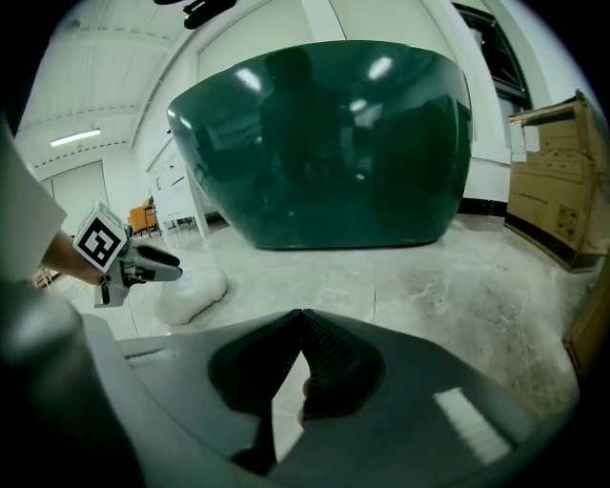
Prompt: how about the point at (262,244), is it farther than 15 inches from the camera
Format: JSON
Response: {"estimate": true}

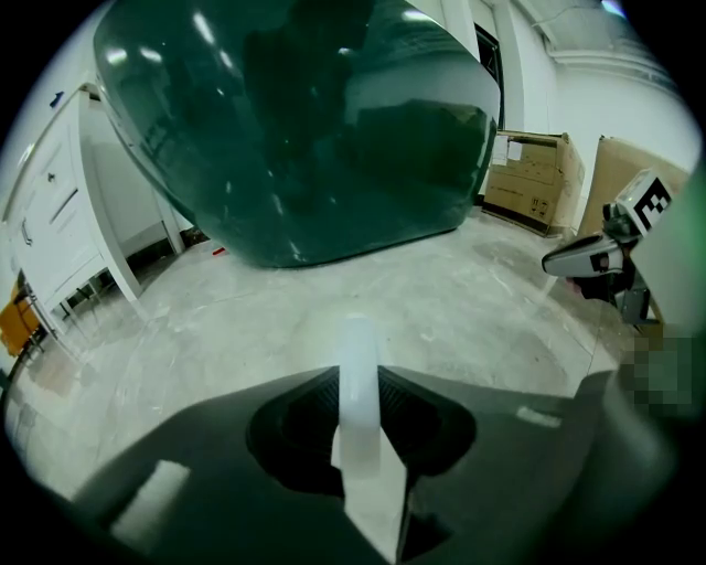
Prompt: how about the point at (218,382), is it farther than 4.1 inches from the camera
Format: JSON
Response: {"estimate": true}

